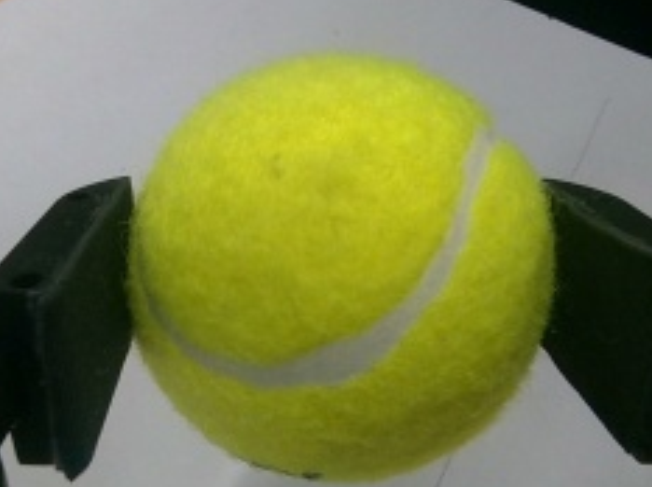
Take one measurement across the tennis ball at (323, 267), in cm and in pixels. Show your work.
Actual size ≈ 6.2 cm
Edge pixels: (130, 267), (552, 267)
Apparent size = 552 − 130 = 422 px
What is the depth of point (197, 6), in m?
0.341
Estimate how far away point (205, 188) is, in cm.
8.1
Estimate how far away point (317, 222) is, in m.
0.075
